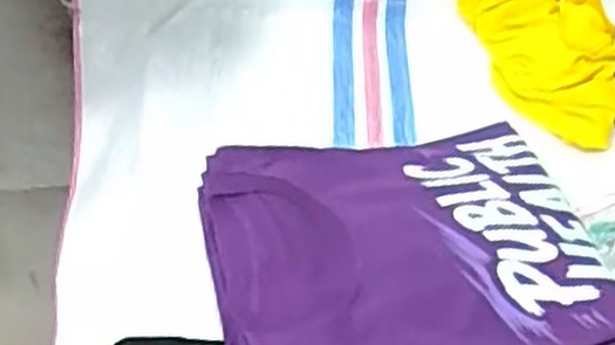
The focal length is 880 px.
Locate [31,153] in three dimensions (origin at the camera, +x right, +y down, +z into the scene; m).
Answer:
(-0.366, -0.026, 1.213)

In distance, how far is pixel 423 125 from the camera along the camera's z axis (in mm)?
1116

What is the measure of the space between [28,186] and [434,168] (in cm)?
63.7

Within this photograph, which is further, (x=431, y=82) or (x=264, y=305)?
(x=431, y=82)

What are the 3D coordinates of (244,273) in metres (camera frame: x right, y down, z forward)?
(-0.050, 0.081, 0.723)

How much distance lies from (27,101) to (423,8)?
536 millimetres

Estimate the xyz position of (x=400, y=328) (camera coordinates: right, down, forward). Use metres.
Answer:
(0.073, 0.123, 0.696)

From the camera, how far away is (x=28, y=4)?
1.09m

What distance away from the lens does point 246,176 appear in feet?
2.60

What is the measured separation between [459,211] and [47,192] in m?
0.68

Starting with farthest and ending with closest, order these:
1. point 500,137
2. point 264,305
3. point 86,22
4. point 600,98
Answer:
point 86,22 → point 600,98 → point 500,137 → point 264,305

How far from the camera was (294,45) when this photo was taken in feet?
3.74

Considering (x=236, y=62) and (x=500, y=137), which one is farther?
(x=236, y=62)

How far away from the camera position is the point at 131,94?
42.80 inches

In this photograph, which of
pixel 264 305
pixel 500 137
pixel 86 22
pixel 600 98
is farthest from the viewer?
pixel 86 22

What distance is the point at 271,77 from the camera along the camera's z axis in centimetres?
113.5

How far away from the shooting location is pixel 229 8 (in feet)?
3.62

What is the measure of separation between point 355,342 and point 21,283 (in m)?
0.87

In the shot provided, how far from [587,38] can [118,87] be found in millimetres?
556

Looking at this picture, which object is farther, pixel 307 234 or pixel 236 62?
pixel 236 62

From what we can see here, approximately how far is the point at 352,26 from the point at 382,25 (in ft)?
0.13

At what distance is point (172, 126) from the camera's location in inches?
43.52

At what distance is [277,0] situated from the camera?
111.3 centimetres
